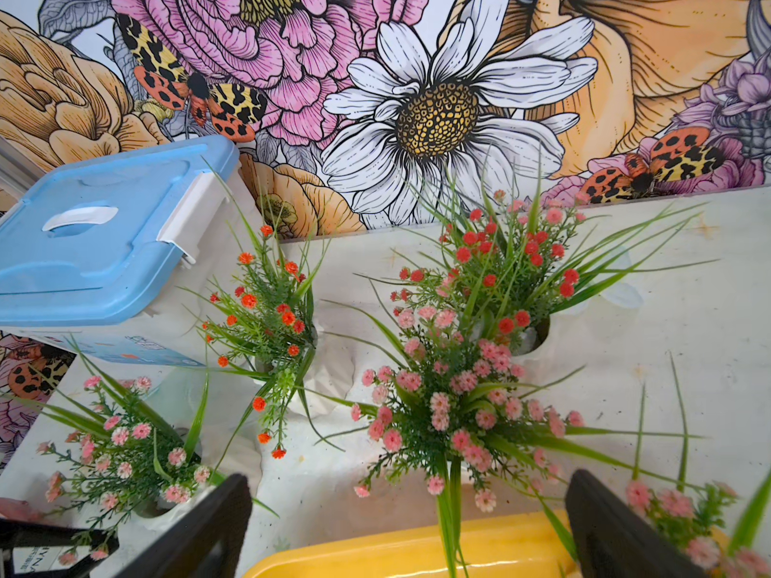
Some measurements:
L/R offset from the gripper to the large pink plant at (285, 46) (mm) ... 128 to the left
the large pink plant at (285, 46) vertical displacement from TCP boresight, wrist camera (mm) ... 160 up
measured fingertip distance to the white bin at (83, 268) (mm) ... 388
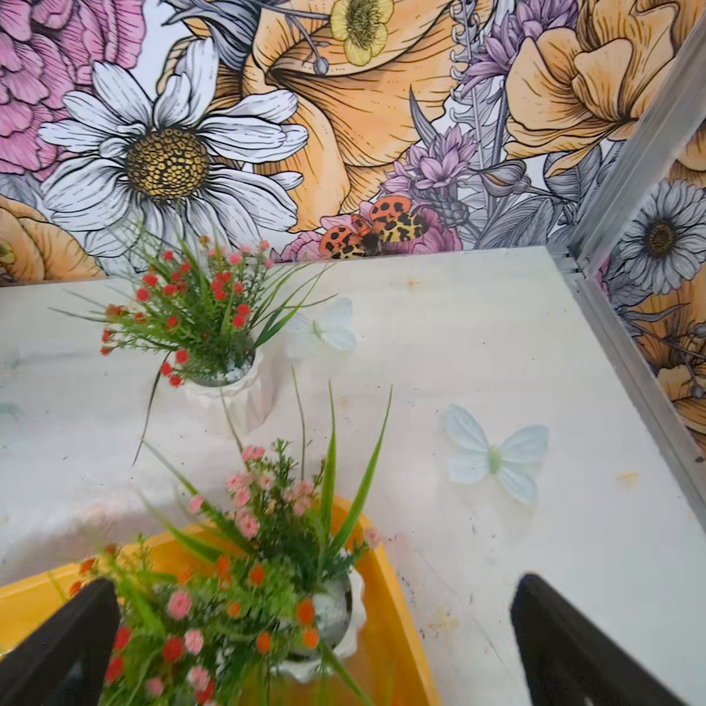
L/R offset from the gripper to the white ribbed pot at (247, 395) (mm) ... 63 to the left
